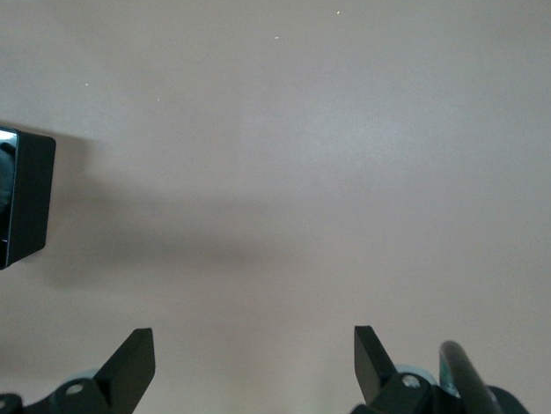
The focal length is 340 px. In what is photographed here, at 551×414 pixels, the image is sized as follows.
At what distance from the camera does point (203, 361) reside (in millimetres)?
698

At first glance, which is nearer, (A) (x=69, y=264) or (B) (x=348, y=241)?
(B) (x=348, y=241)

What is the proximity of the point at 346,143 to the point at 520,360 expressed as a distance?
543 mm

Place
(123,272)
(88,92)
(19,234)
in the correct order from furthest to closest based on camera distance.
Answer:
(123,272), (88,92), (19,234)

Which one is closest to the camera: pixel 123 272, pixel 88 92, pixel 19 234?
pixel 19 234

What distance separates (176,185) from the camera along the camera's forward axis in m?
0.649

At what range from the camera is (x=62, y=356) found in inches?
28.28

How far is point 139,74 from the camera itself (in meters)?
0.623

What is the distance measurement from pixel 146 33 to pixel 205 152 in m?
0.236

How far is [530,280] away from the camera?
62.9 centimetres

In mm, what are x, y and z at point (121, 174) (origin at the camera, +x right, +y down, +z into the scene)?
(-295, -62, 653)

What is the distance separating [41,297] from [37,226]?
166 millimetres

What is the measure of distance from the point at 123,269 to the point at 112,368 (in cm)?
62.3

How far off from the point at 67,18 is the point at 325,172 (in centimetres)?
54.7

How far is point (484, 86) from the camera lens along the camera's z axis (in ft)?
1.924

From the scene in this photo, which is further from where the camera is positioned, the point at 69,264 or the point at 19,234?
the point at 69,264

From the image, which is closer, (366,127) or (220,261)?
(366,127)

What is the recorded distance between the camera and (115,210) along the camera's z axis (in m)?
0.664

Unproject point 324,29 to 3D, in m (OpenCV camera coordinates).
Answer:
(0.085, -0.309, 0.590)

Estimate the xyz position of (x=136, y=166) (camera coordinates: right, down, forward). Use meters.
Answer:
(-0.264, -0.078, 0.648)

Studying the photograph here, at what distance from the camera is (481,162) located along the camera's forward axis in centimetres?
60.5

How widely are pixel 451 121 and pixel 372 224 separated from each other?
22.9 cm

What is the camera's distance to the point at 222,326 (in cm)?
68.4
